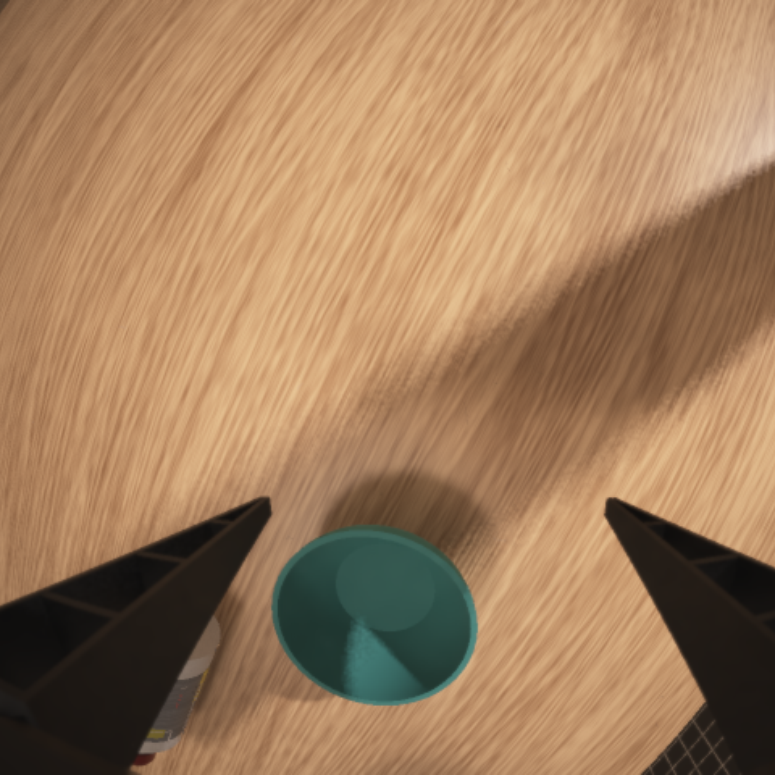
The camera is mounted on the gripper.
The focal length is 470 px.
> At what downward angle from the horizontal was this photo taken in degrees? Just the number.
81
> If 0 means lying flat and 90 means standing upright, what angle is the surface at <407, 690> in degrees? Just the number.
81
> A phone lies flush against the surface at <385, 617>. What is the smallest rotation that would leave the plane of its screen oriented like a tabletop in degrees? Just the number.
0
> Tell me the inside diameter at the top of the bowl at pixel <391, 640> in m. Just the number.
0.076
